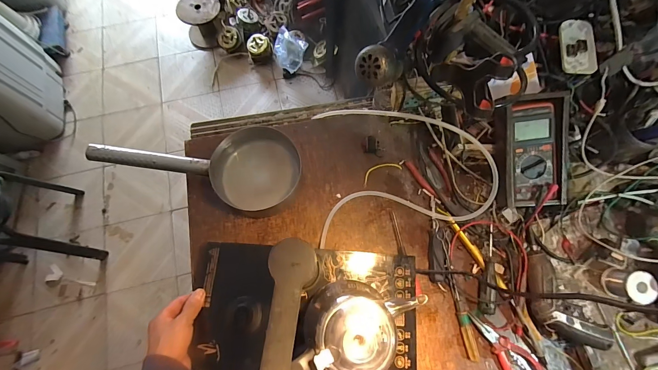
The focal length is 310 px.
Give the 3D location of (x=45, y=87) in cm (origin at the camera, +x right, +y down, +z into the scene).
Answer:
(-129.1, -44.4, 139.5)

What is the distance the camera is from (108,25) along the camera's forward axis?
1.704 meters

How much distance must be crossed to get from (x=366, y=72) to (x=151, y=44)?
1.715 metres

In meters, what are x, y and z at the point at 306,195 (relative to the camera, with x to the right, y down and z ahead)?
(-0.046, 0.021, 0.626)

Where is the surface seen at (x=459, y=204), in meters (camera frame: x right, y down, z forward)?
(0.264, 0.039, 0.620)

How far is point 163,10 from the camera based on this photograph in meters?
1.782

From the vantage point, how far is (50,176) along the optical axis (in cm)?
142.9

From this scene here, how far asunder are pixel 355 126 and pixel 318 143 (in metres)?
0.091

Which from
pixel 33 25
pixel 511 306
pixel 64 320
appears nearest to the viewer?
pixel 511 306

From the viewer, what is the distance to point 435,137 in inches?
25.50

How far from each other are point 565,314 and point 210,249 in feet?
2.014

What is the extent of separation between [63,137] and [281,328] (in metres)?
1.675

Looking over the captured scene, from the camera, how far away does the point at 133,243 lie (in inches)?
53.32

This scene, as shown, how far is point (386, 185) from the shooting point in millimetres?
641

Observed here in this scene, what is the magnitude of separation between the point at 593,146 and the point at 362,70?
56.6 centimetres

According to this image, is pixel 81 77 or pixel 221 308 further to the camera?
pixel 81 77

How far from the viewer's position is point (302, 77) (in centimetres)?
169.7

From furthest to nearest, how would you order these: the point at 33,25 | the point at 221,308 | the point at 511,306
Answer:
the point at 33,25
the point at 511,306
the point at 221,308

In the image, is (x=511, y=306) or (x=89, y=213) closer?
(x=511, y=306)

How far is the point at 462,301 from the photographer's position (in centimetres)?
56.6

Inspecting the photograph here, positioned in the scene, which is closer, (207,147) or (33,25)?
(207,147)

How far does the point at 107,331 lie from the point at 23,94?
3.391ft

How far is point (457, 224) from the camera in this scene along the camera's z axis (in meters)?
0.614
